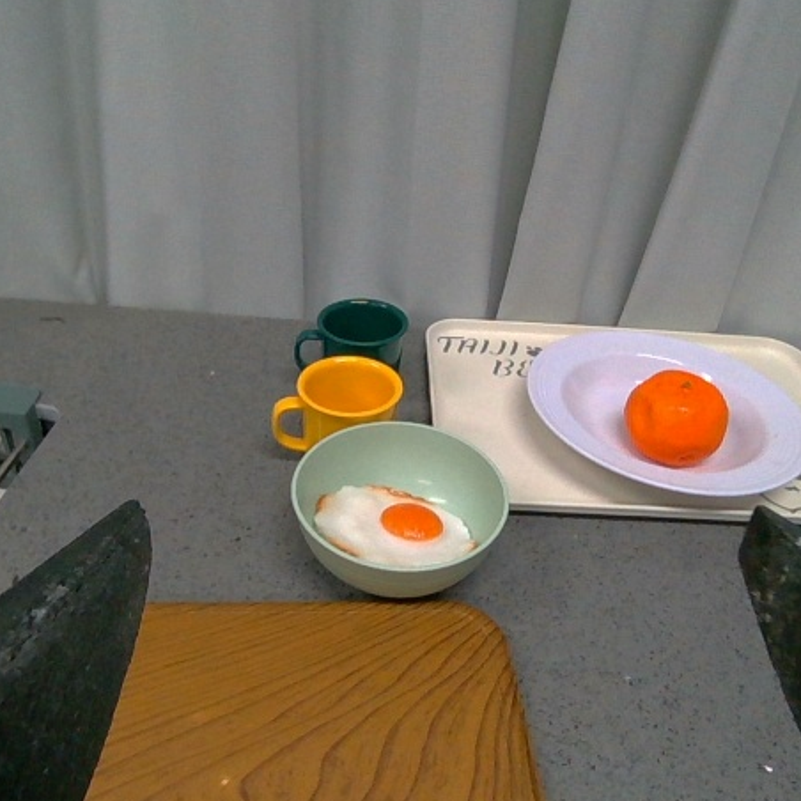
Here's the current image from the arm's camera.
> Would you mind estimating how wide the orange at (677, 413) is?
1. 42 mm 2. 73 mm
2
